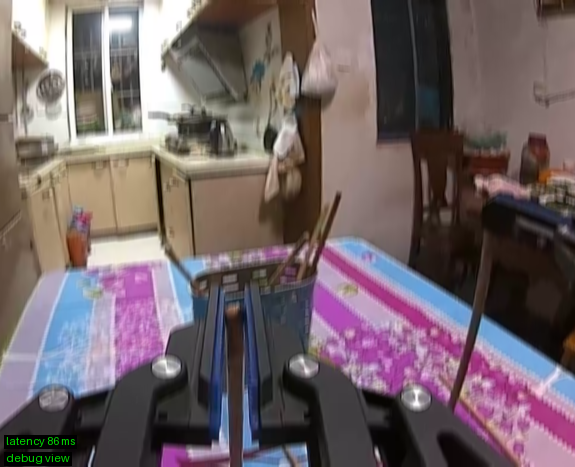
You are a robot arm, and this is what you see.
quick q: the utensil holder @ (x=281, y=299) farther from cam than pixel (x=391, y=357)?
Nope
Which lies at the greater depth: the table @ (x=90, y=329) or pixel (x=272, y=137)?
Pixel (x=272, y=137)
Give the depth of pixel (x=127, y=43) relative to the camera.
Roughly 119.3 inches
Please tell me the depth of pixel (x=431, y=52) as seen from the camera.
Roughly 80.7 inches
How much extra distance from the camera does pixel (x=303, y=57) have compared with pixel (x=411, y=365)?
Roughly 44.0 inches
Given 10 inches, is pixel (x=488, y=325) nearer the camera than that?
Nope
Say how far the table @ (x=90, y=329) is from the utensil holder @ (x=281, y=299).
Roughly 13.3 inches
